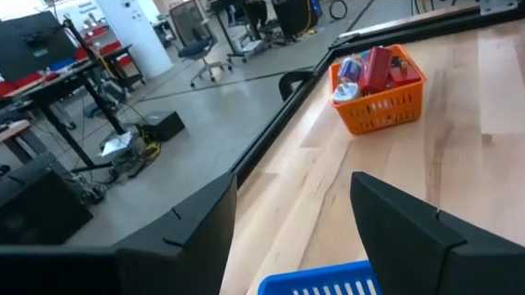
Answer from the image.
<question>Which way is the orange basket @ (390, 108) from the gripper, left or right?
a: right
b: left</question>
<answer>a</answer>
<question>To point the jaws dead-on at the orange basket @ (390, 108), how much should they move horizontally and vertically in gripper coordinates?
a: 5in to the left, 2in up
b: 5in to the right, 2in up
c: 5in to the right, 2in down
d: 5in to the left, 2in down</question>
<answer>c</answer>
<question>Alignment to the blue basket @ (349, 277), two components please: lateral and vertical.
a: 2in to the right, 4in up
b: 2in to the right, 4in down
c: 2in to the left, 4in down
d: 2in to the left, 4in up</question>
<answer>b</answer>
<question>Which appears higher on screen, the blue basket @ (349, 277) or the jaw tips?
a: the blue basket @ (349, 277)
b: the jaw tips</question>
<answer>b</answer>
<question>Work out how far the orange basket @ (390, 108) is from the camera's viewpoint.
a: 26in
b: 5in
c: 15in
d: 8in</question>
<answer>c</answer>
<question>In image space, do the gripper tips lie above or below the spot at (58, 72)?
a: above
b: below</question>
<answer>b</answer>
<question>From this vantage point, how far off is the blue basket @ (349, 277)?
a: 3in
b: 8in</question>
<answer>b</answer>
